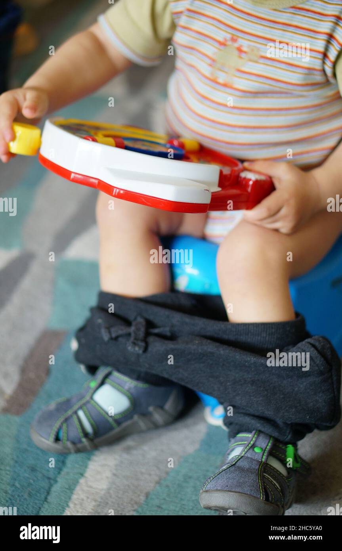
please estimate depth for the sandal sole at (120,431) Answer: The distance from the camera to the sandal sole at (120,431) is 712 mm.
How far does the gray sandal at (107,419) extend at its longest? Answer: The maximum extent of the gray sandal at (107,419) is roughly 133 mm.
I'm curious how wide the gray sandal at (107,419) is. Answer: The breadth of the gray sandal at (107,419) is about 62 mm.
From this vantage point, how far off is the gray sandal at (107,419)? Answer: In this image, the depth of the gray sandal at (107,419) is roughly 705 mm.
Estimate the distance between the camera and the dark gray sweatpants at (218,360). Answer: In this image, the depth of the dark gray sweatpants at (218,360) is roughly 650 mm.
